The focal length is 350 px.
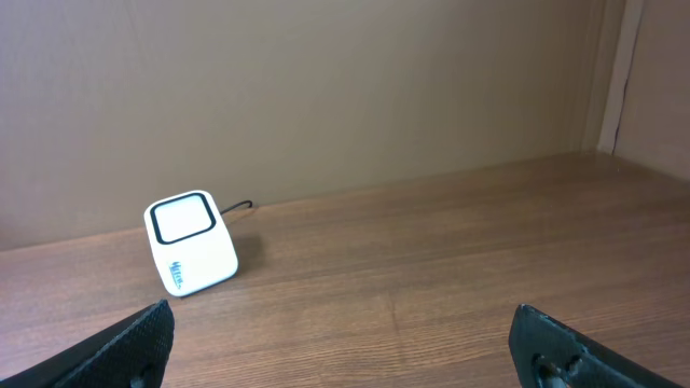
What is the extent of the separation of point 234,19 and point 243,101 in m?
0.121

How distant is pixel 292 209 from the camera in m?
0.610

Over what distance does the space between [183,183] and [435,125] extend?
0.457m

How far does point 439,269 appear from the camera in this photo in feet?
1.343

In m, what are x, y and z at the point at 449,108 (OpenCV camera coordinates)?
(0.189, -0.149, 0.614)

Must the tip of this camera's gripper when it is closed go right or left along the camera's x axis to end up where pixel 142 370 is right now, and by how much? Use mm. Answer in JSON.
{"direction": "left", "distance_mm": 47}

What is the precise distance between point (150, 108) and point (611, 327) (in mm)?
653

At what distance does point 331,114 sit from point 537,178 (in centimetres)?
36.7

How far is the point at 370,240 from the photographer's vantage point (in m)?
0.486

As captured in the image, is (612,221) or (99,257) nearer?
(612,221)

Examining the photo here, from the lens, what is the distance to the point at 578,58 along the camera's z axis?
1.982ft

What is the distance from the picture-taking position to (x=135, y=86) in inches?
21.31

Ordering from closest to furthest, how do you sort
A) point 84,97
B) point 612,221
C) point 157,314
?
point 157,314 < point 612,221 < point 84,97

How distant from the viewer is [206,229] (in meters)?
0.446

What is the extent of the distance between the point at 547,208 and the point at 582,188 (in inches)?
3.83

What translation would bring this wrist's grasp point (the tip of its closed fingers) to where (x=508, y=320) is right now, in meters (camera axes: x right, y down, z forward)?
(0.158, 0.086, 0.234)

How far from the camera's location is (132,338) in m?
0.077

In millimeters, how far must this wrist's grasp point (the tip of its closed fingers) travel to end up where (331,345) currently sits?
259

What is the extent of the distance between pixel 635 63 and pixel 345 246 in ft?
1.905

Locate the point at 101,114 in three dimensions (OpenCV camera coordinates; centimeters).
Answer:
(-38.2, -12.5, 55.2)

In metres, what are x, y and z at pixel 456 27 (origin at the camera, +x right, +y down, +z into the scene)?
(0.185, -0.268, 0.561)

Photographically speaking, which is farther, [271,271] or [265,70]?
[265,70]

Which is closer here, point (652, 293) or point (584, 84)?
point (652, 293)

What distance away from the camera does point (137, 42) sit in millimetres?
517

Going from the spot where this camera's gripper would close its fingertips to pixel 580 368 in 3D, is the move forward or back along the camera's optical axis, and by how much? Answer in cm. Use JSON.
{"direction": "back", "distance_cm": 2.7}

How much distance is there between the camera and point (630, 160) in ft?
2.005

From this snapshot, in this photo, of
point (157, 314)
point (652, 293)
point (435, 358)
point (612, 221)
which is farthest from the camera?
point (612, 221)
